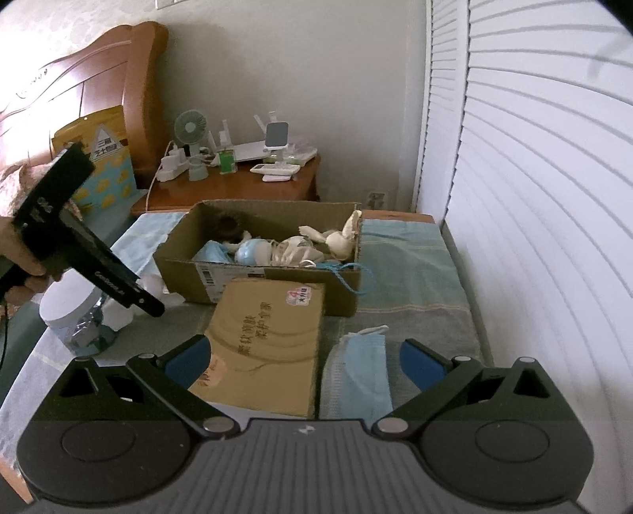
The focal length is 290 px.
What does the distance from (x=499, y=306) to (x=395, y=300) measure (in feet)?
0.394

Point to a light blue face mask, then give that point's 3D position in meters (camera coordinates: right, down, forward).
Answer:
[358, 375], at (0.041, 0.083, 0.224)

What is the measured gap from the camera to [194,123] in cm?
72.1

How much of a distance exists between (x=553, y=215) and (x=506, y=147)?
118 millimetres

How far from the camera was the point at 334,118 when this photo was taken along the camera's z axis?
0.861 meters

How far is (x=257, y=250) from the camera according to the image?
1.107 ft

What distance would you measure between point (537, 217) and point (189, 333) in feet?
1.206

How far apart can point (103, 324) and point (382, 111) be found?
918mm

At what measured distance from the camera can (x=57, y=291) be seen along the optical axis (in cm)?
26.3

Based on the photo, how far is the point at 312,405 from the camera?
187mm

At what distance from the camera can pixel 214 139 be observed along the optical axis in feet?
3.082

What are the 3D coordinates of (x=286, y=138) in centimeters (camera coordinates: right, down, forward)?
(-5.3, -35.1, 72.5)

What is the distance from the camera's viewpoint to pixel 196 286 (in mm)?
313

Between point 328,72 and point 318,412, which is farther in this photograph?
point 328,72

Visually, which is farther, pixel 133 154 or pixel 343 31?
pixel 133 154

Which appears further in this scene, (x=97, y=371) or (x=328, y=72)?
(x=328, y=72)

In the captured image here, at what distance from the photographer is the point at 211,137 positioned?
34.88 inches

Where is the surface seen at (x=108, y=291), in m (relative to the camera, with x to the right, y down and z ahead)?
(-0.164, 0.017, 0.204)
